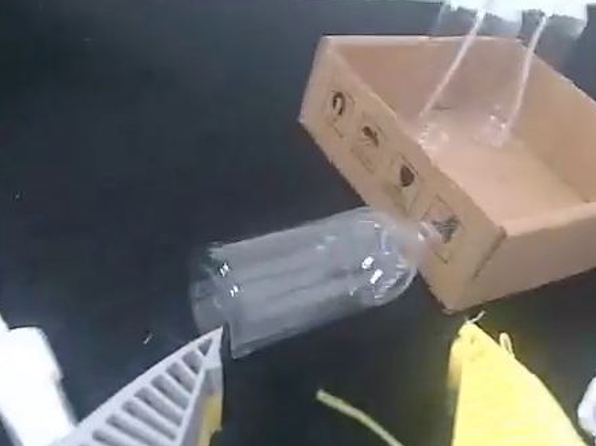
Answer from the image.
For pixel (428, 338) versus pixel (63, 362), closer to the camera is pixel (63, 362).
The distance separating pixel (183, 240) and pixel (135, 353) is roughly 74 mm.
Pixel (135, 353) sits 255 mm from the camera.
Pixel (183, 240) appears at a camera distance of 312 mm.
